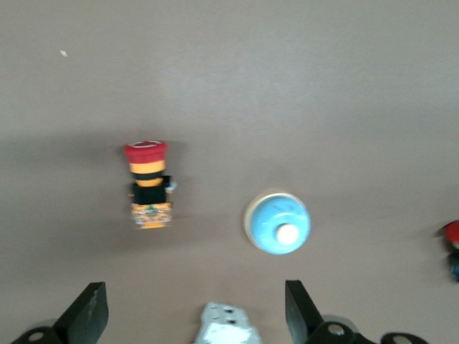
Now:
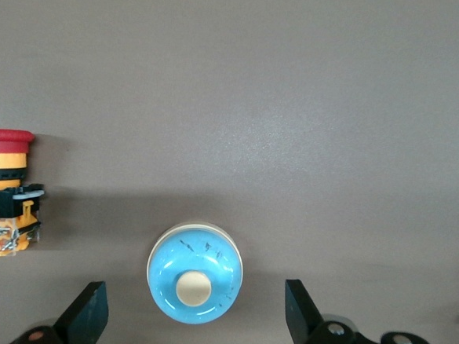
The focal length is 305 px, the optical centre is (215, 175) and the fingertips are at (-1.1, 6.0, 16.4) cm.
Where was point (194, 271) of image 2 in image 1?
[286, 224]
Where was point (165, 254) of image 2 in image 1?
[264, 216]
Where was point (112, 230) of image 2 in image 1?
[220, 201]
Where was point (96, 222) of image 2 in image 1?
[210, 197]
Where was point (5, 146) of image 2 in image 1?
[155, 157]
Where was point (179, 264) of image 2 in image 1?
[275, 221]
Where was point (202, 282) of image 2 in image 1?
[292, 229]
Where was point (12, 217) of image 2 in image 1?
[165, 202]
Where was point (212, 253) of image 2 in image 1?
[293, 211]
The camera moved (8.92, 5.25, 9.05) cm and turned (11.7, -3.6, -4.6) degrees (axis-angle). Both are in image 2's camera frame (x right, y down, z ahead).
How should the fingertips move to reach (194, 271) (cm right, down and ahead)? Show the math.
Same point in image 1: (286, 224)
Lens distortion: small
With the camera's turn undone = (286, 224) rotated by (-11.7, 3.6, 4.6) degrees = (304, 299)
Parallax in x = 304 - 194 = 110 px
Pixels from centre = 304 - 215 = 89 px
Depth = (focal length · move right - pixels from centre · move ahead) / parallax = (305 · 8.92 - 89 · 9.05) / 110 = (2720.6 - 805.45) / 110 = 1915.15 / 110 = 17.4 cm
Right of the camera = (x - centre x) · depth / focal length = (194 - 215) · 17.4 / 305 = -1.2 cm
Down from the camera = (y - centre y) · depth / focal length = (271 - 175) · 17.4 / 305 = 5.5 cm
Offset = (right, down, depth) - fingertips = (-1.2, 5.5, 17.4) - (-1.1, 6.0, 16.4) = (-0.1, -0.5, 1.0) cm
Between the fingers? maybe
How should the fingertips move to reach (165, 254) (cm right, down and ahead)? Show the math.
Same point in image 1: (264, 216)
Lens distortion: small
With the camera's turn undone = (264, 216) rotated by (-11.7, 3.6, 4.6) degrees = (281, 288)
Parallax in x = 281 - 165 = 116 px
Pixels from centre = 281 - 215 = 66 px
Depth = (focal length · move right - pixels from centre · move ahead) / parallax = (305 · 8.92 - 66 · 9.05) / 116 = (2720.6 - 597.3) / 116 = 2123.3 / 116 = 18.3 cm
Right of the camera = (x - centre x) · depth / focal length = (165 - 215) · 18.3 / 305 = -3.0 cm
Down from the camera = (y - centre y) · depth / focal length = (254 - 175) · 18.3 / 305 = 4.7 cm
Offset = (right, down, depth) - fingertips = (-3.0, 4.7, 18.3) - (-1.1, 6.0, 16.4) = (-1.9, -1.3, 1.9) cm
Between the fingers? no
